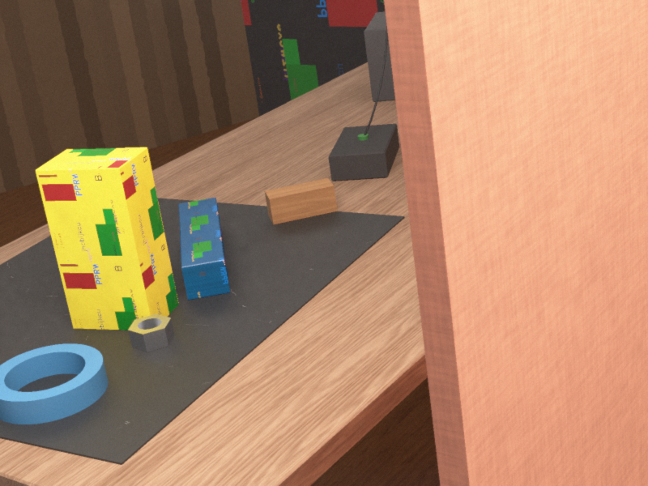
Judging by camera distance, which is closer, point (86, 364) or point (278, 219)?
point (86, 364)

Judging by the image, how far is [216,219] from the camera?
137.8 centimetres

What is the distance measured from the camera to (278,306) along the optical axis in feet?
4.03

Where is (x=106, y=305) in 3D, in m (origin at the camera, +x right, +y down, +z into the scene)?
(-0.224, 0.065, 1.219)

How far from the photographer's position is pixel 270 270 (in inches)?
51.93

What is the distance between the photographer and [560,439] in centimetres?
78.0

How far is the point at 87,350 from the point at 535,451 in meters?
0.53

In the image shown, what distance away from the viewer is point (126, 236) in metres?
1.18

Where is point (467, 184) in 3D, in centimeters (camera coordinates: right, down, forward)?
(7.7, -3.2, 63.6)

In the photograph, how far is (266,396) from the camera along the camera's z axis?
1061mm

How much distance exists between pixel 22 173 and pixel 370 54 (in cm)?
281.8

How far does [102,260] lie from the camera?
1197mm

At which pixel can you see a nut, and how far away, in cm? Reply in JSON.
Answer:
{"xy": [151, 333], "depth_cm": 116.6}

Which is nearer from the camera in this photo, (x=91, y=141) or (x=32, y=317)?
(x=32, y=317)

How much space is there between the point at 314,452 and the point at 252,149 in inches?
33.29

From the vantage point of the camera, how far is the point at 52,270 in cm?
140.5

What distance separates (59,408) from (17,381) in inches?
3.42
